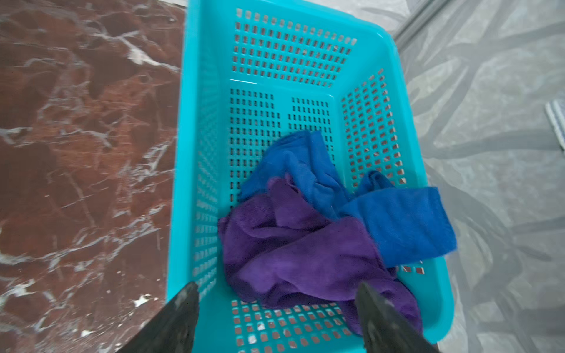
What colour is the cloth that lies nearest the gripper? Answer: Purple
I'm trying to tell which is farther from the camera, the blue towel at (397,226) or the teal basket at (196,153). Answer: As for the blue towel at (397,226) and the teal basket at (196,153), the farther away is the blue towel.
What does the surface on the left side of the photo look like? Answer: It is a shiny reddish-brown surface with pale, marble-like veins.
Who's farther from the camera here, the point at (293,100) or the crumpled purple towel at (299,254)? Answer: Depth comparison of the point at (293,100) and the crumpled purple towel at (299,254): the farther is the point at (293,100).
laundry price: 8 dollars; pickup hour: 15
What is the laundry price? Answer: 8 dollars
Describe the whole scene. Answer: A teal plastic basket with perforated sides holds two crumpled cloths, one purple and one blue. To its left is a brown, marble-patterned surface, and to its right is a greyish area. Dark, blurry gripper fingers show at the bottom edge.
